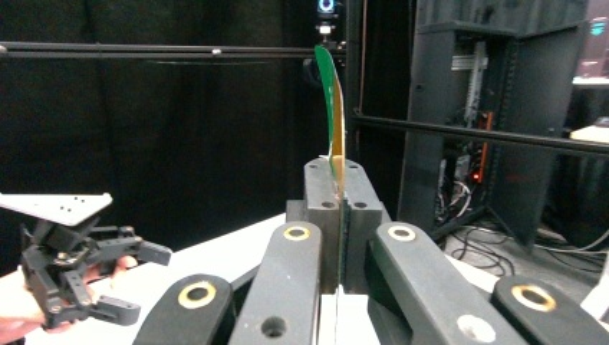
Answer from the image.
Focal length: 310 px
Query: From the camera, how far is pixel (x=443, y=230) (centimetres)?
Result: Pixel (x=443, y=230) appears at a camera distance of 168.9 centimetres.
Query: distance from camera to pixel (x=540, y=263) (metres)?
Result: Relative to the camera, pixel (x=540, y=263) sits at a depth of 1.534 metres.
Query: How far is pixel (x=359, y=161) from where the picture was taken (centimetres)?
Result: The camera sees pixel (x=359, y=161) at a depth of 164.2 centimetres.
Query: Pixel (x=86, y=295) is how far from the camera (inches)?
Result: The camera is separated from pixel (x=86, y=295) by 11.4 inches.
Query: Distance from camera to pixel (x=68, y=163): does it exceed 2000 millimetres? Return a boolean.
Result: False
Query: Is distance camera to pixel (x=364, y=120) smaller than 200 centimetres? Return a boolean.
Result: True
